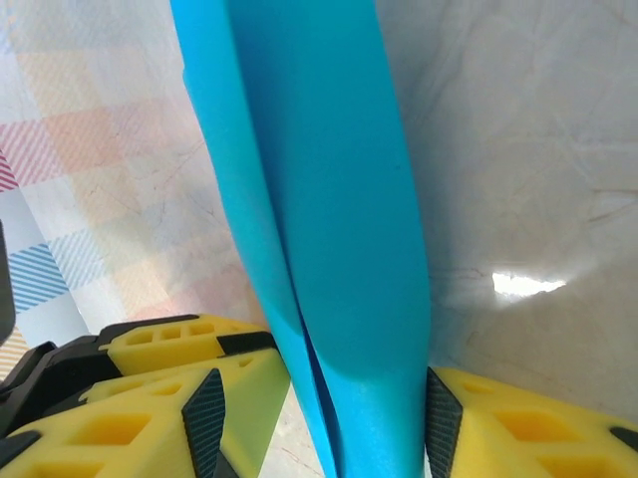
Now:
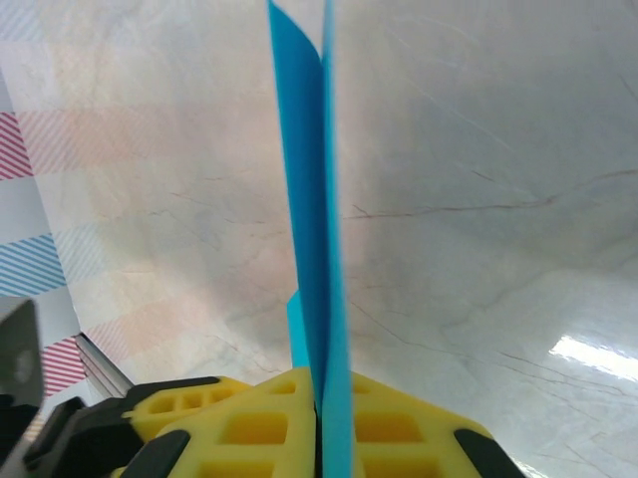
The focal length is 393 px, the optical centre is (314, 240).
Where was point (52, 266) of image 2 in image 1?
[52, 272]
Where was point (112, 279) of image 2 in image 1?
[87, 273]
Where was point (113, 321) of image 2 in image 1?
[100, 316]
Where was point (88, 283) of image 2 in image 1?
[76, 282]
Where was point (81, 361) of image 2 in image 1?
hidden
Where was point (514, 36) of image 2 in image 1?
out of view
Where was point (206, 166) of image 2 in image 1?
[104, 126]
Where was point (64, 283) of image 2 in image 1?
[66, 288]
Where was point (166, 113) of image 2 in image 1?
[65, 78]
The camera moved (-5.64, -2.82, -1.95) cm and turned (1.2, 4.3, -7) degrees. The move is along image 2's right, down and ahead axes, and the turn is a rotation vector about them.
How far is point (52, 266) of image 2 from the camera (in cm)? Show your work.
In image 1: (52, 272)
Lens distortion: small
Corrected for the turn = (52, 272) rotated by (-1.2, -4.3, 7) degrees = (4, 246)
Disparity in x = 4 - 52 = -48 px
Pixels from centre = 4 - 314 = -310 px
Depth = (focal length × move right - pixels from centre × move ahead) / disparity = (393 × (-5.64) - (-310) × (-1.95)) / (-48) = (-2216.52 - 604.5) / (-48) = -2821.02 / (-48) = 58.8 cm
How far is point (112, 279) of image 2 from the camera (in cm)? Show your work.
In image 1: (87, 273)
Lens distortion: small
Corrected for the turn = (87, 273) rotated by (-1.2, -4.3, 7) degrees = (43, 252)
Disparity in x = 43 - 112 = -69 px
Pixels from centre = 43 - 314 = -271 px
Depth = (focal length × move right - pixels from centre × move ahead) / disparity = (393 × (-5.64) - (-271) × (-1.95)) / (-69) = (-2216.52 - 528.45) / (-69) = -2744.97 / (-69) = 39.8 cm
